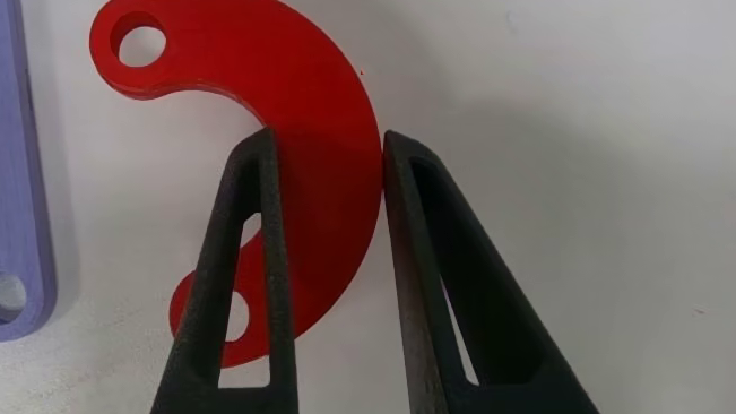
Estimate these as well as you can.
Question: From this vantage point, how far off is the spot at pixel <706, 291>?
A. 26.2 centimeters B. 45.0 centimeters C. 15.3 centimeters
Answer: C

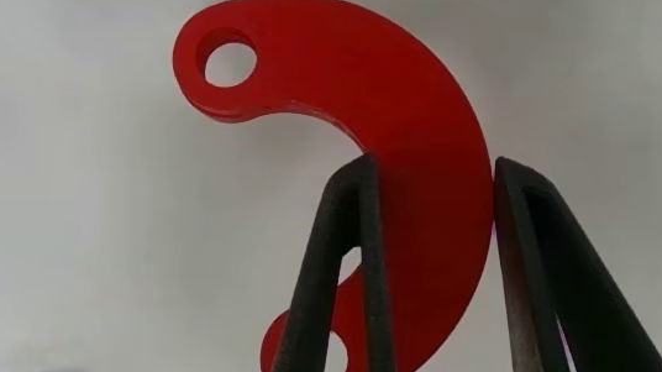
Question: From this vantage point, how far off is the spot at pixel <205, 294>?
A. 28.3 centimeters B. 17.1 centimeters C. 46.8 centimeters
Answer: B

